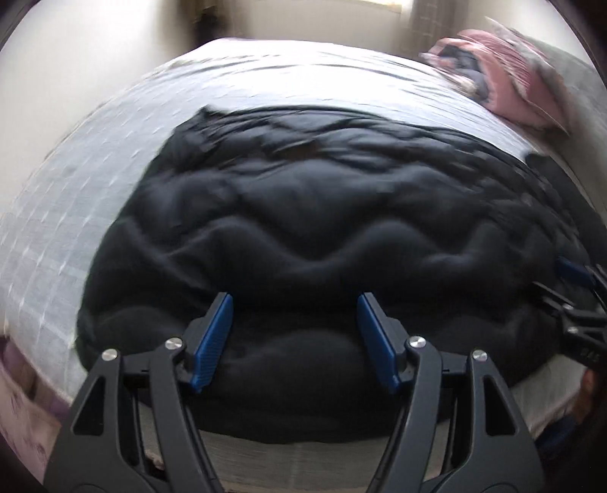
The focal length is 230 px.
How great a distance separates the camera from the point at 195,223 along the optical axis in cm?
13.3

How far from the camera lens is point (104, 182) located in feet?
0.771

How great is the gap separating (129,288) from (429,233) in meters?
0.184

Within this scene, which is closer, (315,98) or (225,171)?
(225,171)

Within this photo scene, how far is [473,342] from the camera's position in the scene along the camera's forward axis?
0.096 m

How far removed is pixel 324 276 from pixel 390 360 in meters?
0.055

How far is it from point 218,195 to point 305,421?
0.137m

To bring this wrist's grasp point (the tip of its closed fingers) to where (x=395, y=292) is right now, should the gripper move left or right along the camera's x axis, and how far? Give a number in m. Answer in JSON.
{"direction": "right", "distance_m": 0.055}

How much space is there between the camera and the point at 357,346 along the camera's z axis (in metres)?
0.099

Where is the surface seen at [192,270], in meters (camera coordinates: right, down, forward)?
(-0.055, 0.015, 0.119)

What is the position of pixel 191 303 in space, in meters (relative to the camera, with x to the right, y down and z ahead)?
(-0.054, 0.033, 0.113)

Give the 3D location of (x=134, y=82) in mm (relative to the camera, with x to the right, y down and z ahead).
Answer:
(-618, -621, 587)

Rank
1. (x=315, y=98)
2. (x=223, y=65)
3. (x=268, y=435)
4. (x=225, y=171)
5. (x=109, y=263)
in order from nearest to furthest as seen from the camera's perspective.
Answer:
1. (x=268, y=435)
2. (x=109, y=263)
3. (x=225, y=171)
4. (x=315, y=98)
5. (x=223, y=65)

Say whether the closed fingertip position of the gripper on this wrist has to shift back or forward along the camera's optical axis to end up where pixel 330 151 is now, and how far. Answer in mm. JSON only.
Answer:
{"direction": "forward", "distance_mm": 33}

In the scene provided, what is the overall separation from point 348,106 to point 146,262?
1.329ft

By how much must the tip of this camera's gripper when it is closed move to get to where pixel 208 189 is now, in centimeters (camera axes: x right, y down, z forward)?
(-5.6, -7.0, 1.5)

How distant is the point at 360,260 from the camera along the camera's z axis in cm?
11.6

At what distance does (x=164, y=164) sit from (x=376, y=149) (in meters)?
0.176

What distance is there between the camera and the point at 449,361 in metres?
0.064

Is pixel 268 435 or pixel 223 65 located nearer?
pixel 268 435

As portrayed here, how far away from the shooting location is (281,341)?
4.11 inches

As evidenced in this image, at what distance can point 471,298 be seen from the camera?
107 mm

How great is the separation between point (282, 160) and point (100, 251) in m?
0.148

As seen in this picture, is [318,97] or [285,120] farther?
[318,97]

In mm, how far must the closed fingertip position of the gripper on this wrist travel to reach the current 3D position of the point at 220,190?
84

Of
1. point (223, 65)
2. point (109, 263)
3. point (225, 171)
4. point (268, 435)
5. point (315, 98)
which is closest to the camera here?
point (268, 435)

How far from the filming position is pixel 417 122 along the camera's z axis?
33.3 cm
